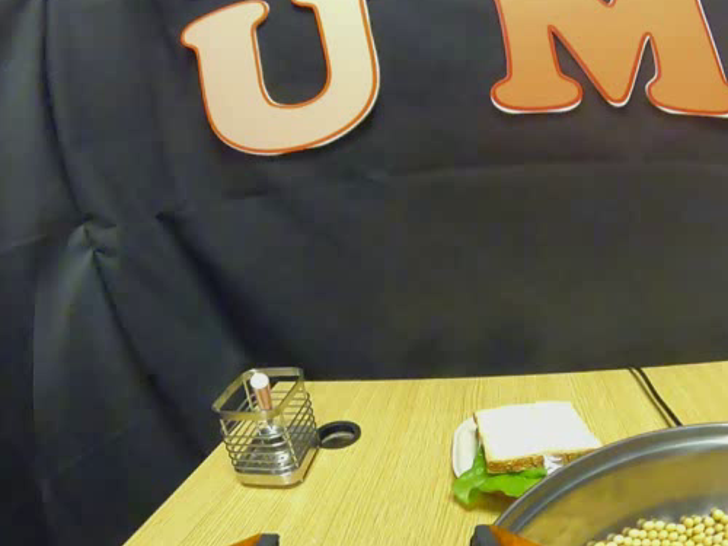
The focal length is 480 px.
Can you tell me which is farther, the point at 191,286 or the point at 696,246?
the point at 191,286

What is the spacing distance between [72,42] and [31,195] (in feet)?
1.179

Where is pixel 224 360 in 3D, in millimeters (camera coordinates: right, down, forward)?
(-250, 173, 791)

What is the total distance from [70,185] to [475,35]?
2.280 feet

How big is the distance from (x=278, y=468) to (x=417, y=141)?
0.485 metres

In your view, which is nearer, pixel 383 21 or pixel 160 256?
pixel 383 21

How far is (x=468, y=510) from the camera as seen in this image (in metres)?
0.360

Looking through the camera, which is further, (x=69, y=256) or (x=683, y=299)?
(x=69, y=256)

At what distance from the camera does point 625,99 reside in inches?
19.80

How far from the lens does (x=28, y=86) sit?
0.632m

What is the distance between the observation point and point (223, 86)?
650 mm

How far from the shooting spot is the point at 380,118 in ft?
1.989

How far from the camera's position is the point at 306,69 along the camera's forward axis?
0.613 m

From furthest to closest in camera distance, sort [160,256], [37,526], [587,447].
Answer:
[160,256] > [37,526] > [587,447]

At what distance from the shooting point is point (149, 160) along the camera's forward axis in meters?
0.717

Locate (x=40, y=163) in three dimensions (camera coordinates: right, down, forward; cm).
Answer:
(-54.9, -23.6, 64.1)

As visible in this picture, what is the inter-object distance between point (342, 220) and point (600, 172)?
366 mm

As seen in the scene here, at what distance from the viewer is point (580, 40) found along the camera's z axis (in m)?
0.503

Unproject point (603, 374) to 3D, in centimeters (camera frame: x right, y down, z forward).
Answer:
(34.0, 15.3, 58.1)

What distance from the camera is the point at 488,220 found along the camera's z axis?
0.608 metres

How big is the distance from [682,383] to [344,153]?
592 mm

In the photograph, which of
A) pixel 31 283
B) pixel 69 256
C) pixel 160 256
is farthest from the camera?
pixel 160 256

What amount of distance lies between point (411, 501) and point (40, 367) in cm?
56.7
